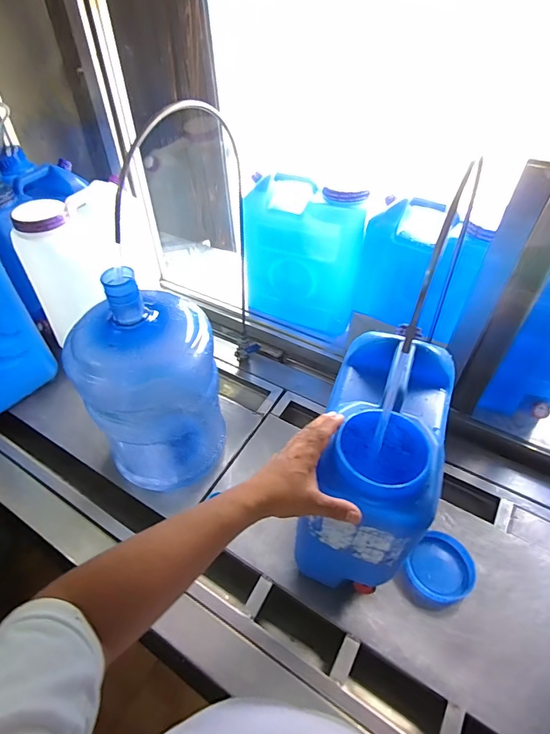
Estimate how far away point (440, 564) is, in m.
0.743
